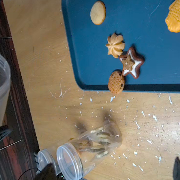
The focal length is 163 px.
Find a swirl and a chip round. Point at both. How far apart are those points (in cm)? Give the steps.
Swirl: at (114, 45), depth ≈ 29.8 cm
Chip round: at (116, 82), depth ≈ 30.9 cm
Gap across the image ≈ 6.4 cm
Depth gap = 30.9 − 29.8 = 1.1 cm
Total distance = √(gap across the image² + depth gap²) = √(6.4² + 1.1²) = 6.5 cm
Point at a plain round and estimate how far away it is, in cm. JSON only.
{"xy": [97, 13], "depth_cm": 31.9}
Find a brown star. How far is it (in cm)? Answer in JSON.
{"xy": [131, 62], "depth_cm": 27.3}
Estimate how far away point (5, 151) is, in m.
0.714
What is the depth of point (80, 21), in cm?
36.7
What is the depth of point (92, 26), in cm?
34.5
